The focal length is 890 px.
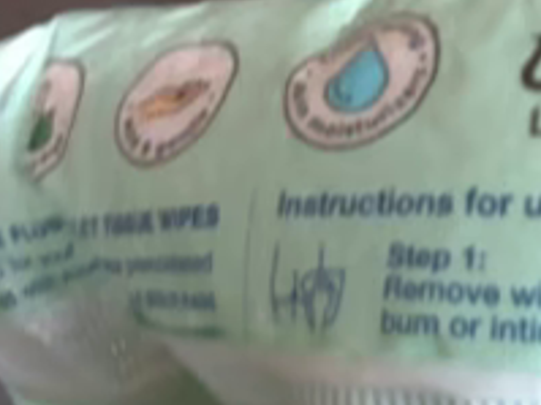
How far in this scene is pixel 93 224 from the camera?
3.42 inches

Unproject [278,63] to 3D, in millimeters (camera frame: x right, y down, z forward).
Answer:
(1, -12, 78)

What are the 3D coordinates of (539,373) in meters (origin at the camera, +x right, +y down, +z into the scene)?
(0.018, 0.012, 0.058)

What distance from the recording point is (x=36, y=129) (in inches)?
3.75

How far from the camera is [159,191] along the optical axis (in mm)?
81

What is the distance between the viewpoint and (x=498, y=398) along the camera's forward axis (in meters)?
0.059

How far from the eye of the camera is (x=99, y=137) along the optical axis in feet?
0.290

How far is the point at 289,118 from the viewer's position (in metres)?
0.074

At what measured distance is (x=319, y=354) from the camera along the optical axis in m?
0.068

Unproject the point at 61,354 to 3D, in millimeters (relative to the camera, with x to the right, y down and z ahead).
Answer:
(-21, 16, 99)

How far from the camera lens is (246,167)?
75 millimetres

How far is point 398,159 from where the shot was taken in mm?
65
